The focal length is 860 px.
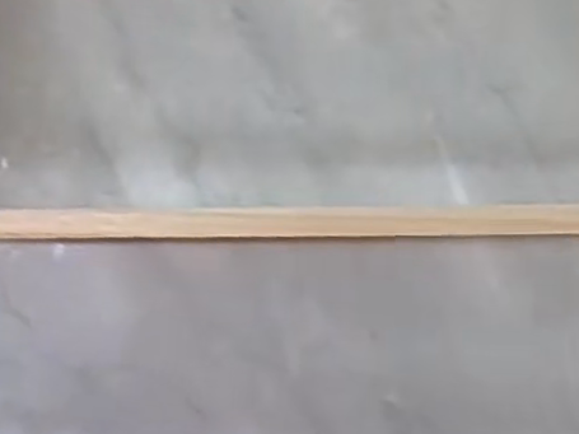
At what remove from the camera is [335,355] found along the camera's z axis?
309mm

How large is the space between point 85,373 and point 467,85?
171 mm

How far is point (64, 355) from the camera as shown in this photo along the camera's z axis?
1.014 ft

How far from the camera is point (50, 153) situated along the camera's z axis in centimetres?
30.6

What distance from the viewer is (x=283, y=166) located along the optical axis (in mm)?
308

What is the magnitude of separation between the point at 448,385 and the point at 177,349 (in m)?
0.10

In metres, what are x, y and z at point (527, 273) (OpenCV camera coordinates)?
(0.082, 0.020, 0.309)

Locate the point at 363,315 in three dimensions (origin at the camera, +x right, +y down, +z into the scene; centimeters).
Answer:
(2.6, 3.5, 30.9)

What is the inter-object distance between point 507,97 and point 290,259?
9.4cm

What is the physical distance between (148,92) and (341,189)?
77 millimetres

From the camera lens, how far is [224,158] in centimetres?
30.8

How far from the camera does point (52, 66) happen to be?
307 millimetres

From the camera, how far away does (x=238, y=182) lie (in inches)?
12.18

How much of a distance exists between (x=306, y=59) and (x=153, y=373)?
0.412 feet

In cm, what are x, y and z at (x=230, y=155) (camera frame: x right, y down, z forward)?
(-2.1, -2.2, 30.8)

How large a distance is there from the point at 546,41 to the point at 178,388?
7.01 inches

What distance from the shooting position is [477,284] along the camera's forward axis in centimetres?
30.9

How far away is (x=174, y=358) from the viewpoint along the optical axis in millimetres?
310
